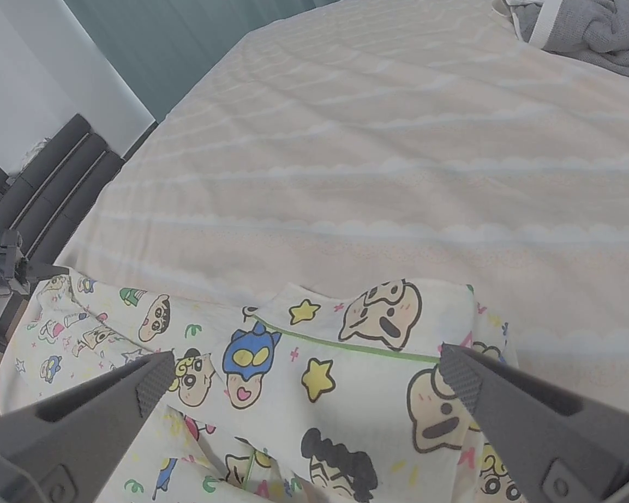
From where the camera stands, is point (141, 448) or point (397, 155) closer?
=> Point (141, 448)
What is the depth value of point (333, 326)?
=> About 0.162 meters
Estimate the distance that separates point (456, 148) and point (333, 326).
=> About 0.207 meters
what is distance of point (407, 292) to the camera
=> About 0.138 meters
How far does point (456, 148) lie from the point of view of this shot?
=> About 0.245 meters
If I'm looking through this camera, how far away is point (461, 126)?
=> About 0.257 meters
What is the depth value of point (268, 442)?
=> About 0.142 meters
